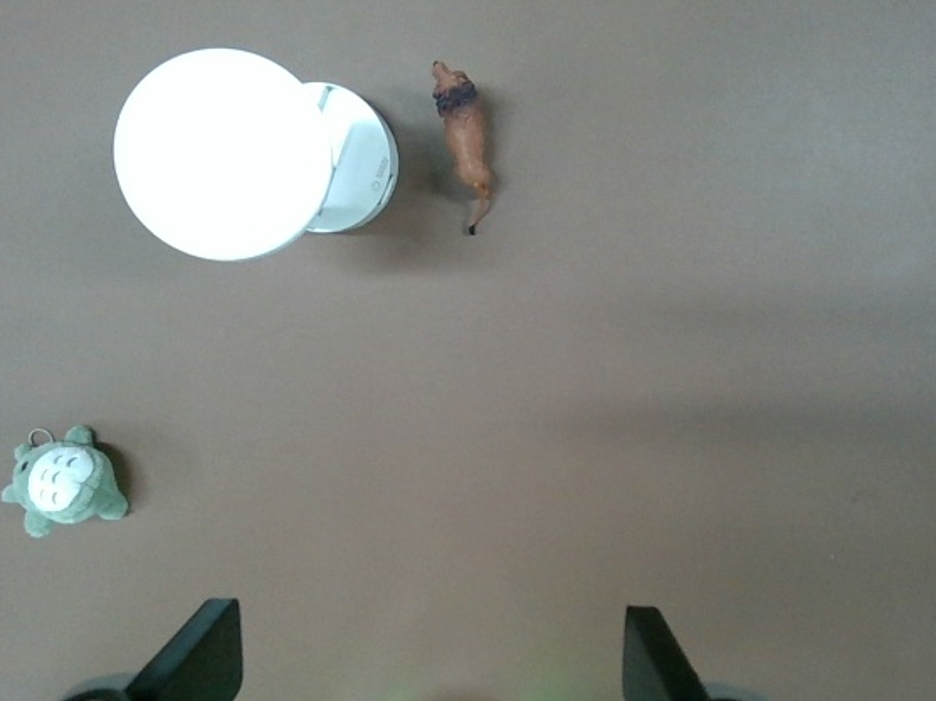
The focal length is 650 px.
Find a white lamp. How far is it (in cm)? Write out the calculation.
Pixel: (239, 158)
Endpoints: (215, 260), (286, 73)
Span in the image = sqrt((286 - 215)**2 + (260 - 73)**2) = 200 px
Physical span ~ 10.9 cm
Distance from the camera = focal length * physical span / span in the image = 650 * 10.9 / 200 = 35.4 cm
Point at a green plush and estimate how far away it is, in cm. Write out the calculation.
Pixel: (63, 483)
Endpoints: (4, 492), (112, 466)
Span in the image = sqrt((112 - 4)**2 + (492 - 466)**2) = 111 px
Physical span ~ 10.6 cm
Distance from the camera = focal length * physical span / span in the image = 650 * 10.6 / 111 = 62.1 cm
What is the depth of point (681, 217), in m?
0.56
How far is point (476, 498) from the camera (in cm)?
64.0
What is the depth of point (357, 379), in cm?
61.5
